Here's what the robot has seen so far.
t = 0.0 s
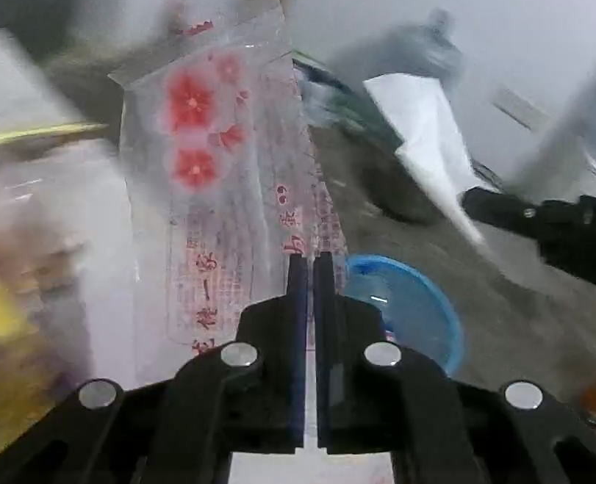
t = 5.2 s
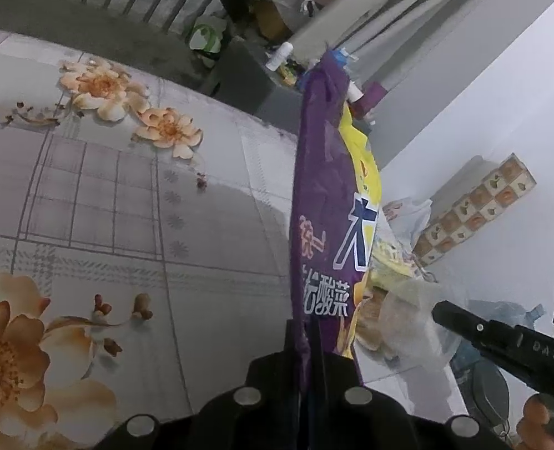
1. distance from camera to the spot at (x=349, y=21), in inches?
roughly 45.8 inches
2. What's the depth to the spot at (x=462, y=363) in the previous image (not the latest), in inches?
roughly 38.2 inches
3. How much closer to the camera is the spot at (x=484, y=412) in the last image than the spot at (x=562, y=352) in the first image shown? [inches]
7.9 inches
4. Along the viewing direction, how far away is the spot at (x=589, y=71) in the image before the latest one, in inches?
roughly 48.2 inches
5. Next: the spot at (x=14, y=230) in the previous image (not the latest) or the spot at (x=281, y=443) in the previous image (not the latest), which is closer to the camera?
the spot at (x=281, y=443) in the previous image (not the latest)
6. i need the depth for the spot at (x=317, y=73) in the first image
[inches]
roughly 59.3 inches
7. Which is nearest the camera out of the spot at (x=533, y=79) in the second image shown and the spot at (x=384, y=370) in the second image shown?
the spot at (x=384, y=370) in the second image shown
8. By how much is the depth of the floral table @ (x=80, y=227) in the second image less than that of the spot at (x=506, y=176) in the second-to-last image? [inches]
54.9 inches
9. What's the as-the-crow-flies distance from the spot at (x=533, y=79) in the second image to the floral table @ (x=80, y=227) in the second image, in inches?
roughly 68.9 inches
